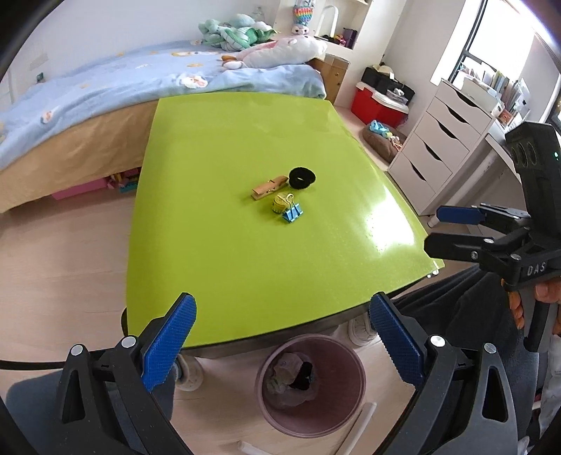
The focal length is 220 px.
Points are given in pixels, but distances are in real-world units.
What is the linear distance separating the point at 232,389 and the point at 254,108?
70.1 cm

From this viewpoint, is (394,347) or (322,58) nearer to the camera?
(394,347)

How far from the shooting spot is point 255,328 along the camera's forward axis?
193 mm

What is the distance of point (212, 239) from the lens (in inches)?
9.31

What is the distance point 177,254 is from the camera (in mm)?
215

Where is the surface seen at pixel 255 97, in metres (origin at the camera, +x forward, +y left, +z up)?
(0.485, 0.074, 0.373)

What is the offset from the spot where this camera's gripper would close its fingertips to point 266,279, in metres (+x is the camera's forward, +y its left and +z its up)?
(0.094, 0.017, -0.010)

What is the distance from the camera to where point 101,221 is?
23.60 inches

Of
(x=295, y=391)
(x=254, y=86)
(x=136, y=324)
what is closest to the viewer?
(x=136, y=324)

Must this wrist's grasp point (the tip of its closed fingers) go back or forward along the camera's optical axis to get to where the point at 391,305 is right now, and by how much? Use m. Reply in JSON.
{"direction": "back", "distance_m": 0.040}

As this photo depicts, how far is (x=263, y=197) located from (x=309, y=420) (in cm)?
45.1

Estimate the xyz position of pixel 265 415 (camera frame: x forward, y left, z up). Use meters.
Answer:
(0.267, 0.030, -0.296)

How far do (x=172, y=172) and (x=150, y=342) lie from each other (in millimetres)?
278

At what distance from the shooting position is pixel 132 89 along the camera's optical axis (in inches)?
15.11

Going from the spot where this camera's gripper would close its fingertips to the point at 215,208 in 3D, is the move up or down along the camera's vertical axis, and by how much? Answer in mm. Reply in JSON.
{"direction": "up", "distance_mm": 71}

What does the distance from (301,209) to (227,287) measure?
0.15m

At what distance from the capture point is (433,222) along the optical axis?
962mm

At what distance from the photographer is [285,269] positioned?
23.6 centimetres

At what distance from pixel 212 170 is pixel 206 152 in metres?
0.05

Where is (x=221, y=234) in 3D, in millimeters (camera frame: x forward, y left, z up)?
(243, 72, 3)

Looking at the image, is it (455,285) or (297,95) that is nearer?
(455,285)

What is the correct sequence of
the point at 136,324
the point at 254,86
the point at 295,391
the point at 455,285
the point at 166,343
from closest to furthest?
the point at 166,343, the point at 136,324, the point at 455,285, the point at 295,391, the point at 254,86

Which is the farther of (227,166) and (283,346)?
(283,346)

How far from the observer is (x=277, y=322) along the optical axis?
0.20 m

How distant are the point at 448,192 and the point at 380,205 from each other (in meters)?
0.86

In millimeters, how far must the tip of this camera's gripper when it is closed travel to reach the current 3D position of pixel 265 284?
94

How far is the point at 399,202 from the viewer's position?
374mm
